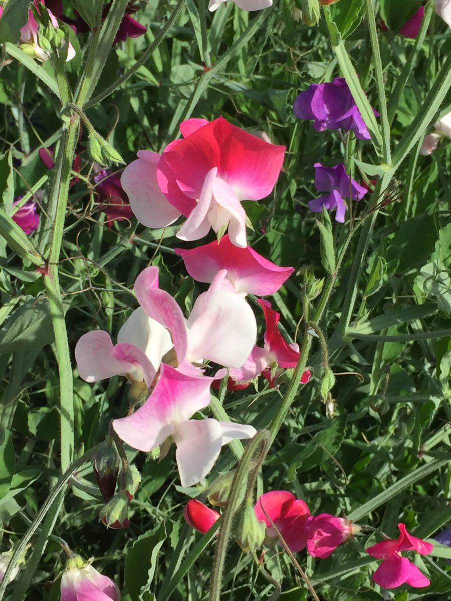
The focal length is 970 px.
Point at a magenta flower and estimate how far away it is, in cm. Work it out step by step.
Location: (203, 180)
Edges: (130, 200), (282, 158)
Span in the image = √((282 − 130)² + (200 − 158)²) = 158 px
True span ≈ 5.1 cm
Depth = focal length × true span / span in the image = 970 × 5.1 / 158 = 31.3 cm
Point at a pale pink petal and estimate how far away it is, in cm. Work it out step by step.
Location: (165, 409)
Edges: (125, 441), (205, 376)
Span in the image = √((205 − 125)² + (441 − 376)²) = 103 px
True span ≈ 2.9 cm
Depth = focal length × true span / span in the image = 970 × 2.9 / 103 = 27.3 cm
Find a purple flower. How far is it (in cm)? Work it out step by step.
Location: (331, 108)
Edges: (298, 93), (369, 132)
Span in the image = √((369 − 298)² + (132 − 93)²) = 81 px
True span ≈ 3.9 cm
Depth = focal length × true span / span in the image = 970 × 3.9 / 81 = 46.7 cm
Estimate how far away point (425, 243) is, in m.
0.468
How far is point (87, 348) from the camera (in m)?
0.299
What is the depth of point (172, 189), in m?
0.315
